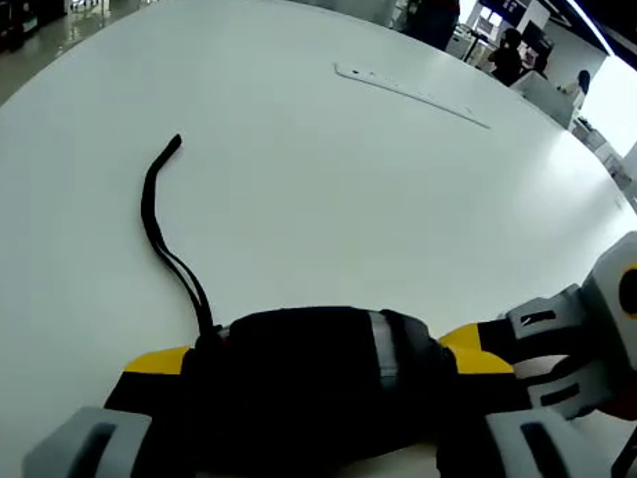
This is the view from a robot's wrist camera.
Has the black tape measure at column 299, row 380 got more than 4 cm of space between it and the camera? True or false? True
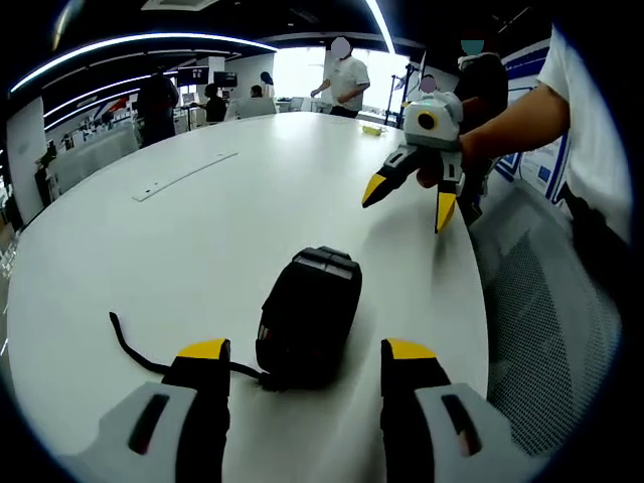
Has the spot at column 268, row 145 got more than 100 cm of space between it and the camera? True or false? False
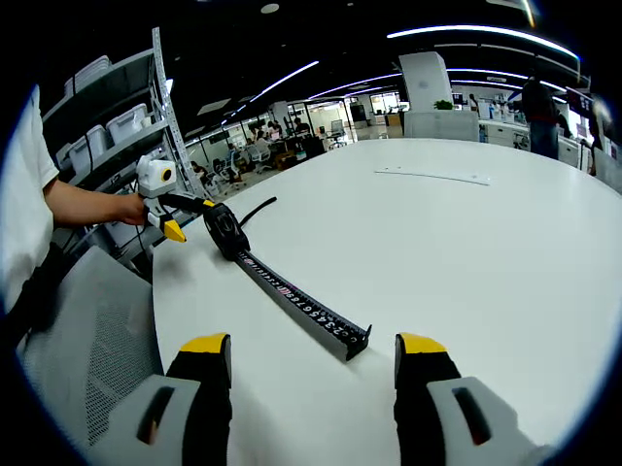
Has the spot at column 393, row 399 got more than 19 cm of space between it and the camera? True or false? False
